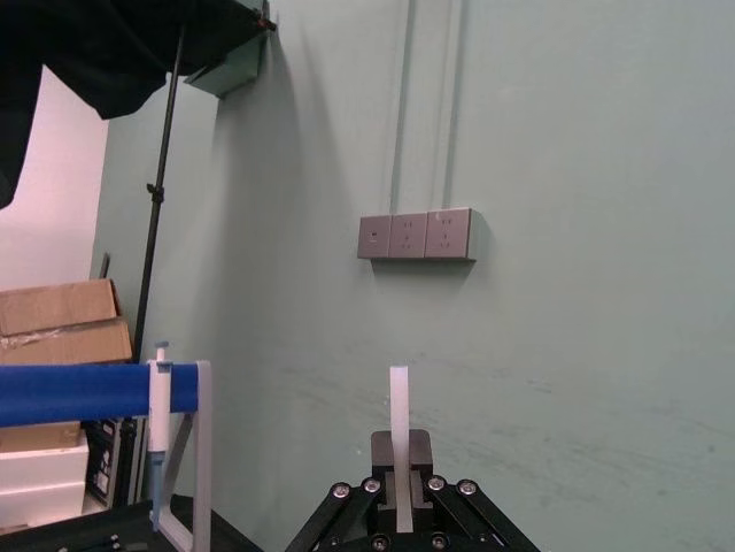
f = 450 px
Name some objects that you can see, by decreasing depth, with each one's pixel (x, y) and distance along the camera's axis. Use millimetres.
- brown cardboard box: [74, 322]; 1604 mm
- white box: [37, 506]; 1420 mm
- white box: [25, 469]; 1409 mm
- black tripod stand: [128, 429]; 1138 mm
- black cloth: [114, 54]; 1075 mm
- pink wall socket: [373, 238]; 904 mm
- pink wall socket: [408, 231]; 843 mm
- pink wall socket: [449, 231]; 781 mm
- grey metal frame: [201, 421]; 664 mm
- white blue pipette: [160, 368]; 607 mm
- blue roll: [29, 393]; 520 mm

